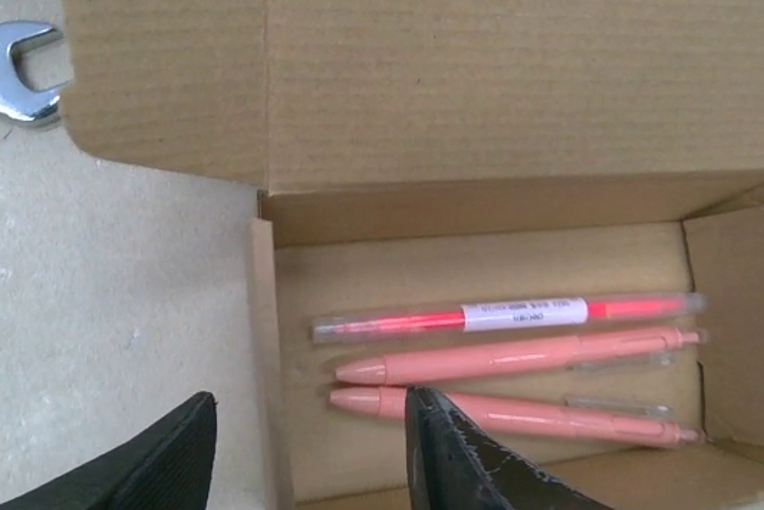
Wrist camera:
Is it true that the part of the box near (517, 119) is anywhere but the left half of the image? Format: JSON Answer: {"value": "yes"}
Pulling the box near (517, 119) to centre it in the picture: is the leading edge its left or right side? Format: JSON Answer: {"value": "left"}
